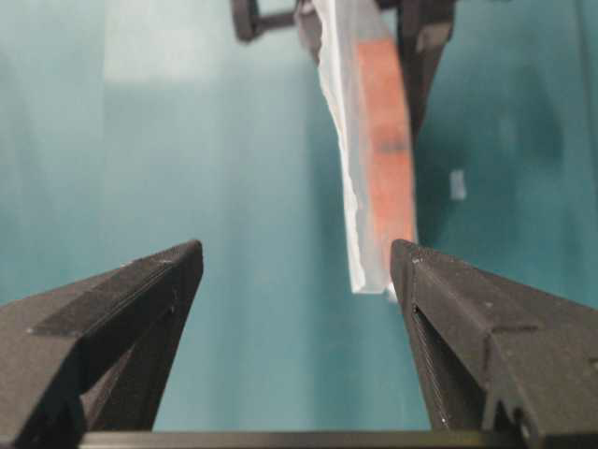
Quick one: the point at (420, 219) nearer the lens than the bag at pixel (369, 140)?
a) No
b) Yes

a

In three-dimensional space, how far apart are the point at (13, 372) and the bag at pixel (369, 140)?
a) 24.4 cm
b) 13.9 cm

a

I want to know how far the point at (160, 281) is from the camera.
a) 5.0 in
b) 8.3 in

a

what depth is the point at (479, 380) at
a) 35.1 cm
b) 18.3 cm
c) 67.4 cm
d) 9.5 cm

d

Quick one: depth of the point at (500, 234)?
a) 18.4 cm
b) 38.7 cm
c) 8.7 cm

b

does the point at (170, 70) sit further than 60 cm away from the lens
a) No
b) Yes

a

